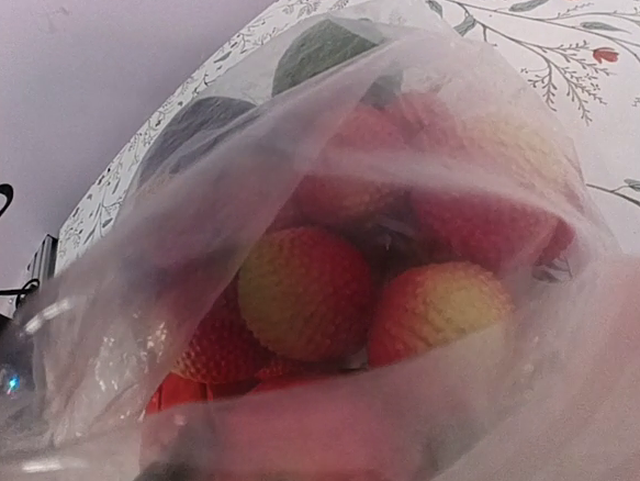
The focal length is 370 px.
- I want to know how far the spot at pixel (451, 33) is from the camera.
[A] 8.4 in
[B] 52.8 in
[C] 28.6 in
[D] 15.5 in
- A
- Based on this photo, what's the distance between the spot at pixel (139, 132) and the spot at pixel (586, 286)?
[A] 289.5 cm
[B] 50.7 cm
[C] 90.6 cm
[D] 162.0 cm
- B
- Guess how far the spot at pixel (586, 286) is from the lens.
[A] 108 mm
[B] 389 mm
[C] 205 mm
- A
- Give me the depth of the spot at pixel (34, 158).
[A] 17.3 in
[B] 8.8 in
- A
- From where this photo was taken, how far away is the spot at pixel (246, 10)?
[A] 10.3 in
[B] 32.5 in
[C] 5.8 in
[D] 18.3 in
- D
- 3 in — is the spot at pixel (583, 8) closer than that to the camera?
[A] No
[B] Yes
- A
